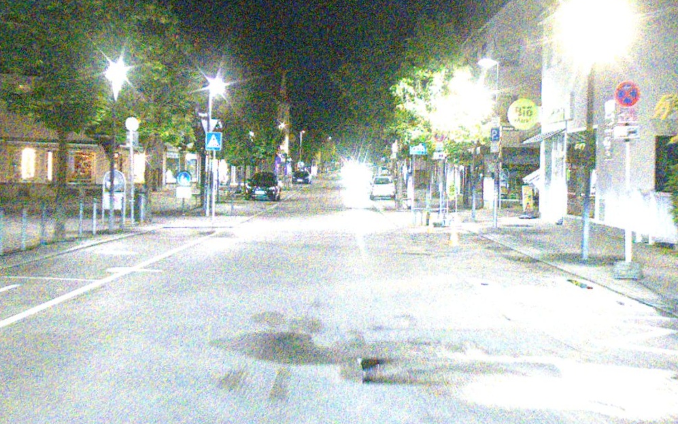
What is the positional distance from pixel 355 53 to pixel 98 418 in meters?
47.3

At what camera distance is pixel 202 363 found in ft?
31.5

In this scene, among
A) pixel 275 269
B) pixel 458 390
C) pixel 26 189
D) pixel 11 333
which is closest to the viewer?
pixel 458 390

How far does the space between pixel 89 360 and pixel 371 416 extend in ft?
11.0

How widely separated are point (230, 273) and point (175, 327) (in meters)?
6.96

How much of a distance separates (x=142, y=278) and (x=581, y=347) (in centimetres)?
905

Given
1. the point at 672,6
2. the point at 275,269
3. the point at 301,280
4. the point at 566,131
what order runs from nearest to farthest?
1. the point at 301,280
2. the point at 275,269
3. the point at 672,6
4. the point at 566,131

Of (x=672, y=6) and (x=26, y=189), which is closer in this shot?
(x=672, y=6)

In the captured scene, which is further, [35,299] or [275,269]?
[275,269]

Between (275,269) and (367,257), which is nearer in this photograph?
(275,269)

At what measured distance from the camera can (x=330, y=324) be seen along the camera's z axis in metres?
12.1

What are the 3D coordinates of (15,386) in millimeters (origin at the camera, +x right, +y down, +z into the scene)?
(-2446, 1257, 8419)

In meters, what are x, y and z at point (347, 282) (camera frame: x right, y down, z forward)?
(0.13, 1.04, 17.01)

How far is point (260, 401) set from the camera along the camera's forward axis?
7.82m

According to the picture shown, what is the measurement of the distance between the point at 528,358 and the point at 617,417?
2.49 m

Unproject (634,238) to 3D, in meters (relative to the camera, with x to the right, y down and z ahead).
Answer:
(7.49, 0.64, 27.62)

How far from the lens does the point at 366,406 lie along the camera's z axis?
25.2ft

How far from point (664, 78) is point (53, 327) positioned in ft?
64.7

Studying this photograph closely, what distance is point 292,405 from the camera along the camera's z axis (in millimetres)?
7711

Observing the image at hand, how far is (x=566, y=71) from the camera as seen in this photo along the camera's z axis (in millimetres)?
36261

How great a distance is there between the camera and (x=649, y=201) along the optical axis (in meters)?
26.8

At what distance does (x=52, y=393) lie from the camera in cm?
810

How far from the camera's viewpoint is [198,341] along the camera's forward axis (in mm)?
10762
